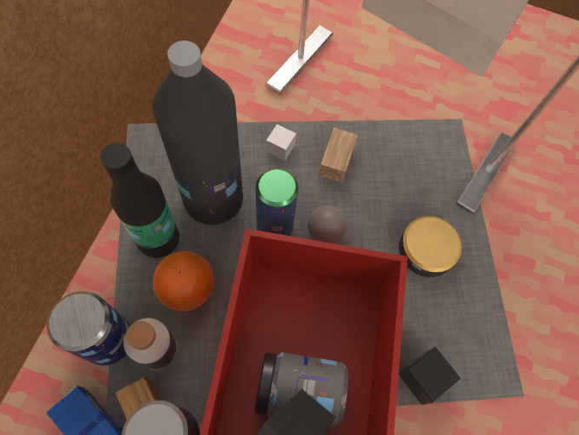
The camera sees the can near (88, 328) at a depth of 56.7 centimetres.
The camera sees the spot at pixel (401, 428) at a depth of 65.6 centimetres.
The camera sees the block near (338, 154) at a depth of 77.1 centimetres.
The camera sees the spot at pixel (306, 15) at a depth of 77.8 centimetres.
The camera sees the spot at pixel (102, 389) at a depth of 66.0 centimetres.
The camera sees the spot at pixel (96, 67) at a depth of 111.1 centimetres.
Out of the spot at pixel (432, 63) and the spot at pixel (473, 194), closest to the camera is the spot at pixel (473, 194).
